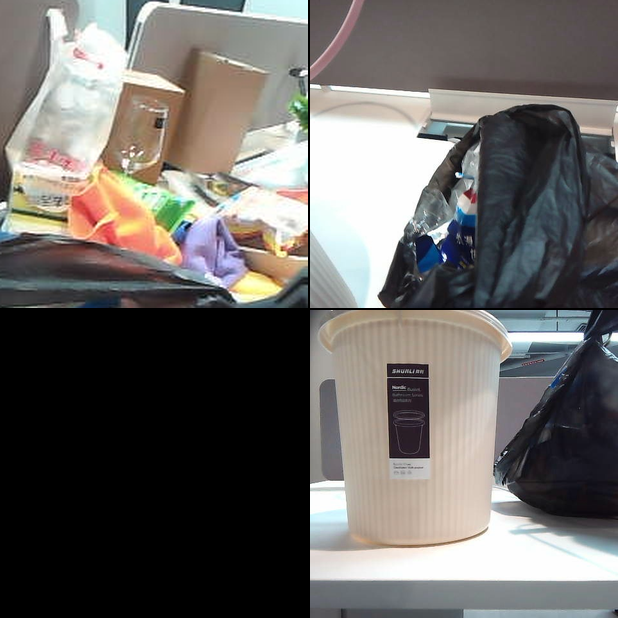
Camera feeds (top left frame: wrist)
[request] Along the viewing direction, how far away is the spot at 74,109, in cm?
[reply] 97.4 centimetres
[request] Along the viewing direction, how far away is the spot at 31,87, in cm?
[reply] 100.0 centimetres
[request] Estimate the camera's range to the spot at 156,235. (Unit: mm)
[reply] 962 millimetres
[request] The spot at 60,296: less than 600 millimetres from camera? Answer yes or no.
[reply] Yes
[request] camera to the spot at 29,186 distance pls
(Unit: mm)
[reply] 925 millimetres
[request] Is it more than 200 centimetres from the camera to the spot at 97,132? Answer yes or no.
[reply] No
